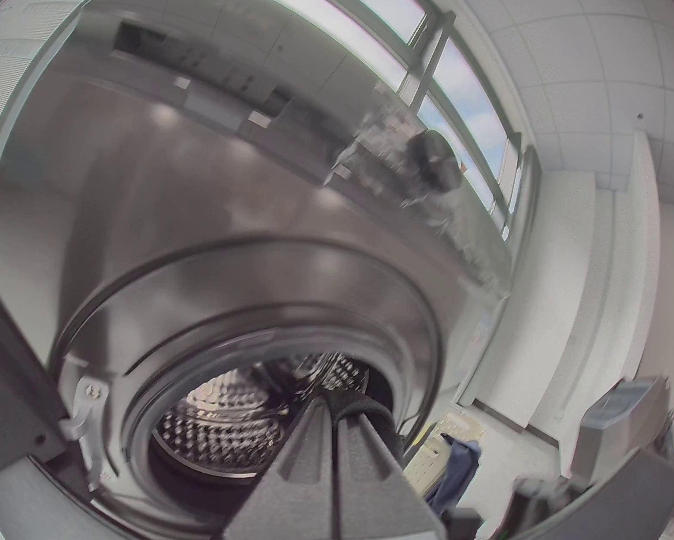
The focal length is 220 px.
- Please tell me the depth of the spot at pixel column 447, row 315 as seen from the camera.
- About 25.0 cm
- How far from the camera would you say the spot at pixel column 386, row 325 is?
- About 21.1 cm
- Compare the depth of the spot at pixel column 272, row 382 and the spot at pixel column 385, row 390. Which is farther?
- The spot at pixel column 272, row 382
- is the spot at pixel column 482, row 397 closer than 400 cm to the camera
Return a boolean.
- True
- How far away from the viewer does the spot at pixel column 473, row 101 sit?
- About 139.0 cm
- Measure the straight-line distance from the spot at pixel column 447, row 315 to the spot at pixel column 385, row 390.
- About 12.0 cm
